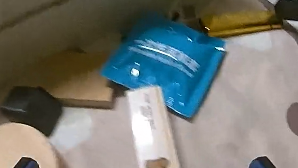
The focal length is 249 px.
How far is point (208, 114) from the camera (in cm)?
14.4
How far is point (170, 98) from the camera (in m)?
0.145
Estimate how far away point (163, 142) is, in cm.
11.6
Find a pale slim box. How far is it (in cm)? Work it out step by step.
Position in the image: (155, 141)
Edges: (134, 145), (173, 137)
Apparent size = √((173 − 134)² + (145 − 137)²) = 40 px
Real size ≈ 1.9 cm
Distance = focal length × real size / apparent size = 249 × 1.9 / 40 = 11.8 cm
